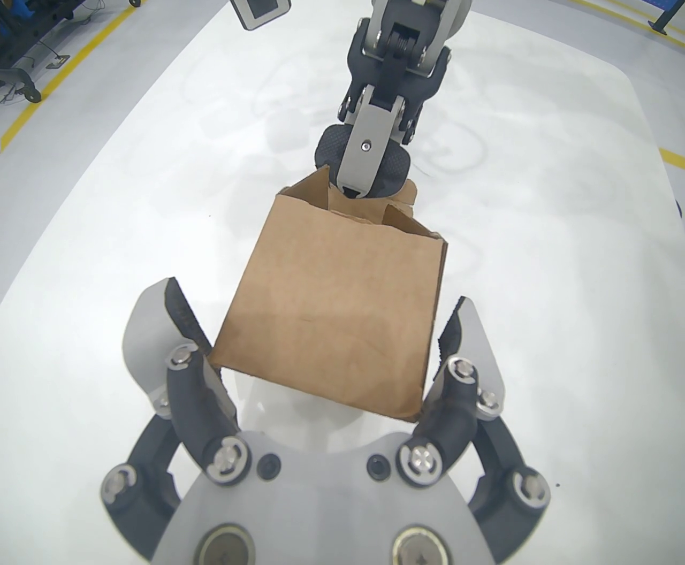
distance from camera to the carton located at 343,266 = 4.1 inches
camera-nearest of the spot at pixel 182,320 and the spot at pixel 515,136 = the spot at pixel 182,320
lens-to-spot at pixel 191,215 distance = 8.1 inches
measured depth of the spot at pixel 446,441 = 2.5 inches
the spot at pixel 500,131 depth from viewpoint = 10.1 inches
